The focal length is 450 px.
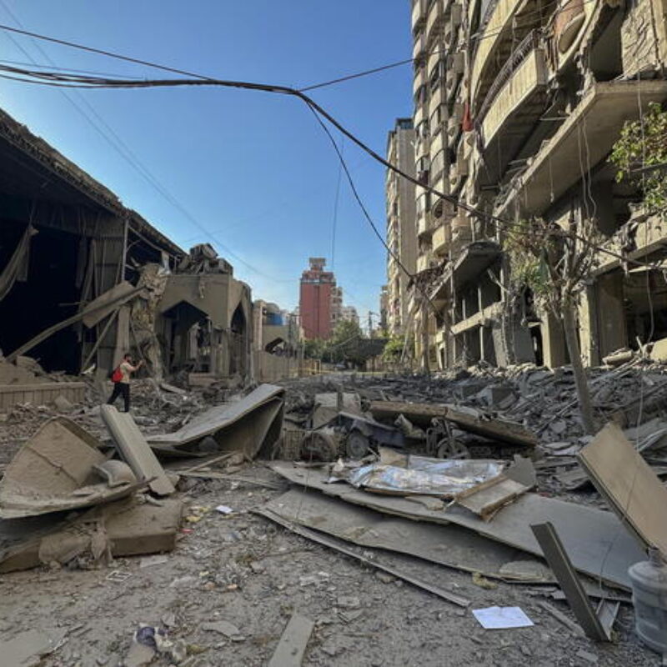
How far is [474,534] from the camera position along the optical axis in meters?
3.40

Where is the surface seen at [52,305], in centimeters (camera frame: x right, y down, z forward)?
(-1029, -102, 1638)

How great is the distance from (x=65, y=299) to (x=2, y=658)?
16.5 m

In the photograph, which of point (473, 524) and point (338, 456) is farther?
point (338, 456)

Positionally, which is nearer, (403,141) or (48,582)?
(48,582)

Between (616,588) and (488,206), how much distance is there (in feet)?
69.7

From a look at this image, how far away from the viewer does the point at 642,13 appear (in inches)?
378

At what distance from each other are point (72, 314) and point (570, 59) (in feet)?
58.5

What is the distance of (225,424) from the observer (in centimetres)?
563

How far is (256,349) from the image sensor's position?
2980 centimetres

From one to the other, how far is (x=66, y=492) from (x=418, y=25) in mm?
45554

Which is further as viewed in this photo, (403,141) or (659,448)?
(403,141)

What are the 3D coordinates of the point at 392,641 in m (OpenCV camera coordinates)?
(0.31, 1.61, 2.33)

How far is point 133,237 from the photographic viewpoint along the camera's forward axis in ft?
57.5

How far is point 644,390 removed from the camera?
7.83m

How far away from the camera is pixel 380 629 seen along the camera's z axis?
2.44 meters

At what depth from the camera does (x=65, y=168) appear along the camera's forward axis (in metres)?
12.0

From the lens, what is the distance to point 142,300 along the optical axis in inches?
642

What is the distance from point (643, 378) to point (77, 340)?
1587 centimetres

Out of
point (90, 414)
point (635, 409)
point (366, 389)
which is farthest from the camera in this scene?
point (366, 389)

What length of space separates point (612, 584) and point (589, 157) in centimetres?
1215

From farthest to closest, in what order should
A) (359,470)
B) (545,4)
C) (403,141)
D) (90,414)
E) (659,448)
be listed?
(403,141), (545,4), (90,414), (659,448), (359,470)

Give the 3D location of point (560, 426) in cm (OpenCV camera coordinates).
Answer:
(388, 159, 762)
